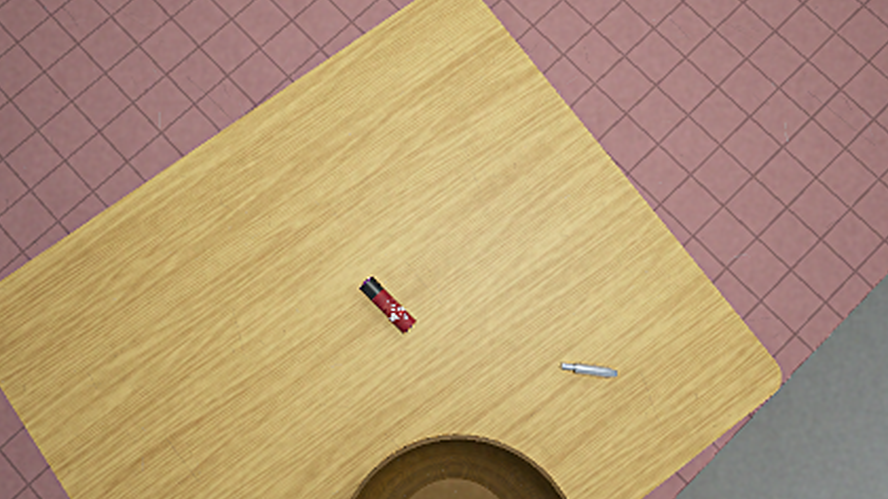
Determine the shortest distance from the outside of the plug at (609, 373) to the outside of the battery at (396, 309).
About 11.5 centimetres.
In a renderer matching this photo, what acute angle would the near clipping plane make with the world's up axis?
About 78°.
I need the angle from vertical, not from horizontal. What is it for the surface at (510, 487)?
About 53°.
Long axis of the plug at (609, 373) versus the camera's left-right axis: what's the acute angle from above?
About 8°.
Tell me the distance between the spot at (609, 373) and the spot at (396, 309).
About 16.9 centimetres.
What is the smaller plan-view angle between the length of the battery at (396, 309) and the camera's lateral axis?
About 45°.
